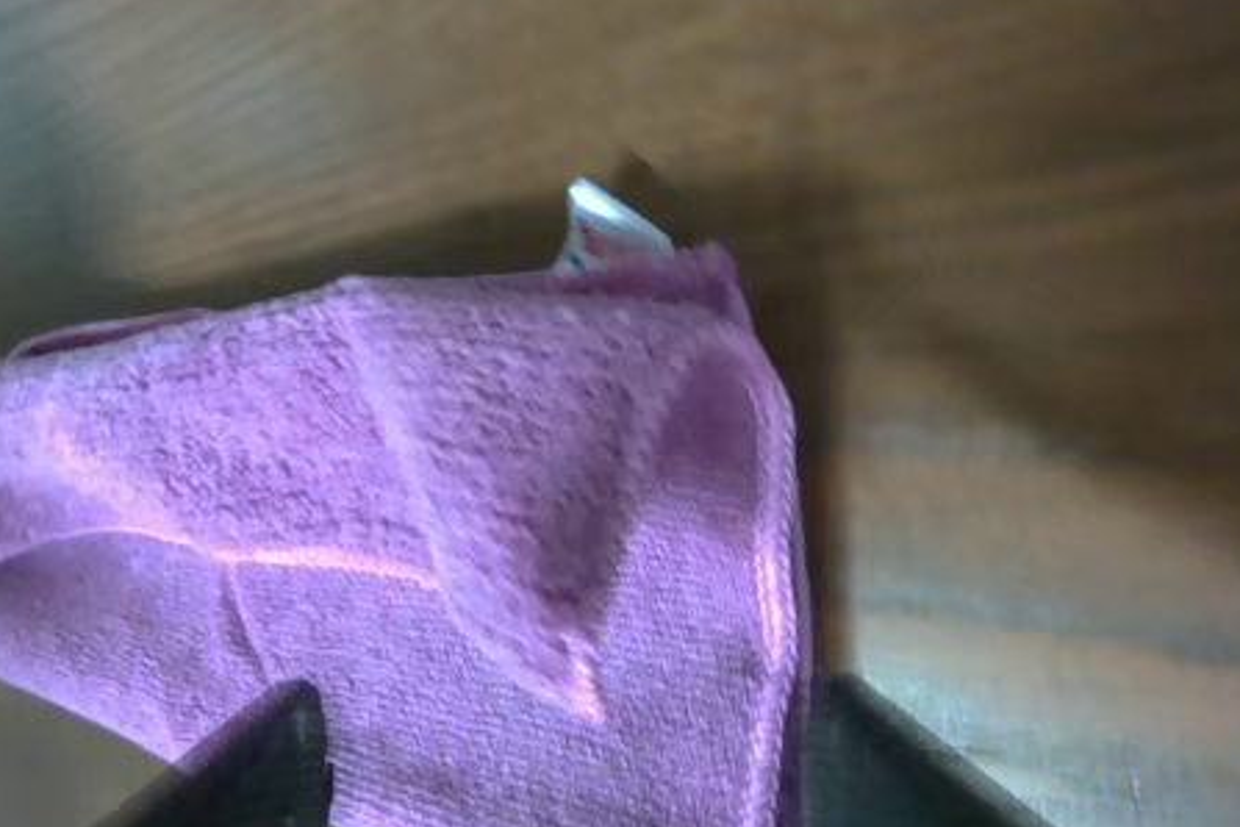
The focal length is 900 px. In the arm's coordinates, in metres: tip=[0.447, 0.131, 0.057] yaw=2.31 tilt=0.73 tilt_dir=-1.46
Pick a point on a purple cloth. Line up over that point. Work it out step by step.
Purple cloth: at (553, 423)
Where the gripper would land: (764, 636)
Error right in the image ≈ -0.017 m
Error up in the image ≈ 0.033 m
Image right, in the arm's axes = (cos(yaw), sin(yaw)) = (cos(2.31), sin(2.31)) = (-0.674, 0.739)
Image up, in the arm's axes = (-sin(yaw), cos(yaw)) = (-0.739, -0.674)
Move = error right × image right + error up × image up = -0.017 × (-0.674, 0.739) + 0.033 × (-0.739, -0.674) = (-0.013, -0.035) m
Goal = tip + move = (0.447, 0.131) + (-0.013, -0.035) = (0.434, 0.096) m
Length of the move = √((-0.013)² + (-0.035)²) = 0.037 m
Lined up to begin with (within 0.02 m)? 0.037 ≥ 0.02, so no
